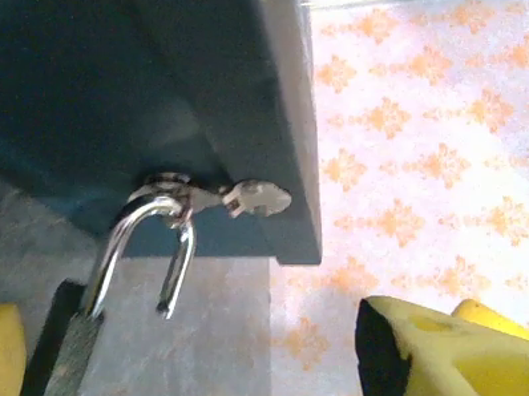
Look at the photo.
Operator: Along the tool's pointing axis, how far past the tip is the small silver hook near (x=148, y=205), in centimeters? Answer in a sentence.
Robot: To be level with the small silver hook near (x=148, y=205), the gripper must still advance 3.1 centimeters.
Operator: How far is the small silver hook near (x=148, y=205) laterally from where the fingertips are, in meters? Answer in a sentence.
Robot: Measured left/right from the fingertips, the small silver hook near (x=148, y=205) sits 0.011 meters to the left.
